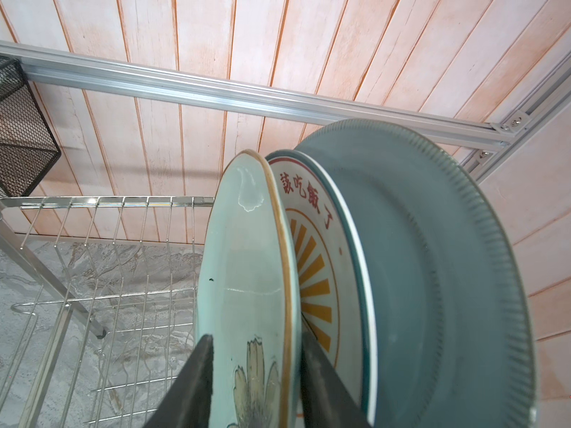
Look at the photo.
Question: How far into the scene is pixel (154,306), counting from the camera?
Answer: Roughly 46.7 cm from the viewpoint.

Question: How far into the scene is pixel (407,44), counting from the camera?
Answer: Roughly 36.2 cm from the viewpoint.

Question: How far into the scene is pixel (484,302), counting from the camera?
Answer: Roughly 9.5 cm from the viewpoint.

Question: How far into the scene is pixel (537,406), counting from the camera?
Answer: Roughly 8.1 cm from the viewpoint.

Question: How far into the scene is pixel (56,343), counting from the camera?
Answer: Roughly 27.8 cm from the viewpoint.

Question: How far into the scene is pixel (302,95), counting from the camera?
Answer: Roughly 36.9 cm from the viewpoint.

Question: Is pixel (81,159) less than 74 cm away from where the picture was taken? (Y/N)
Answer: Y

